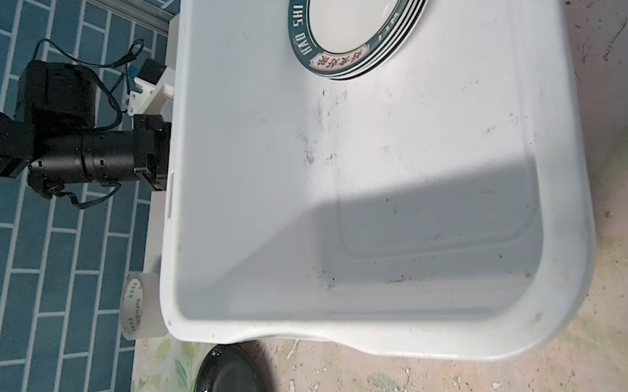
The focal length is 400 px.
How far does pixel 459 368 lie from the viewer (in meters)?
0.300

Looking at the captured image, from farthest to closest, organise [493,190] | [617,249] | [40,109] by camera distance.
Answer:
[40,109] > [493,190] > [617,249]

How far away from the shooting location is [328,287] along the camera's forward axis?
1.329ft

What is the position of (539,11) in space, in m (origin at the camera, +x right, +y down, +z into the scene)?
(0.089, -0.068, 0.148)

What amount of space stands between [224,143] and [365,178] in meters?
0.134

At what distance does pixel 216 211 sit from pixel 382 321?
0.718 ft

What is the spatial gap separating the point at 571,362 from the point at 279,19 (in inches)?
16.16

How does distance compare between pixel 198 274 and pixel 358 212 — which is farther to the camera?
pixel 358 212

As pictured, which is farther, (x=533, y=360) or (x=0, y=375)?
(x=0, y=375)

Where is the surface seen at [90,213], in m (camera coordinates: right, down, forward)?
(-0.377, 0.028, 0.764)

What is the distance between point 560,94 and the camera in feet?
0.454

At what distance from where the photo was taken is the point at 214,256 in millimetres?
360

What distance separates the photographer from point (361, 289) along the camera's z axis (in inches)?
14.68

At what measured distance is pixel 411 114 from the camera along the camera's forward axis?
360 mm

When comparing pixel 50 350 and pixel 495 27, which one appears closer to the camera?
pixel 495 27

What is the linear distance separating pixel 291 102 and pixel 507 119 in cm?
23.4

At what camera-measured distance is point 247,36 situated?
0.426 m

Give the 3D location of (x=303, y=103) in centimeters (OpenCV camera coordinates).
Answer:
(-0.8, -9.6, 45.5)

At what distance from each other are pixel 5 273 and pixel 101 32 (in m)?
0.414

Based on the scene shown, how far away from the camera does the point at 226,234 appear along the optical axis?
371mm

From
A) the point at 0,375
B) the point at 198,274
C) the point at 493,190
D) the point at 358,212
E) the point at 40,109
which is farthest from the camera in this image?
the point at 0,375

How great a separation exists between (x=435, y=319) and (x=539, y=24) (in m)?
0.120

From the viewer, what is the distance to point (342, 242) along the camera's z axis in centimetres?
40.3
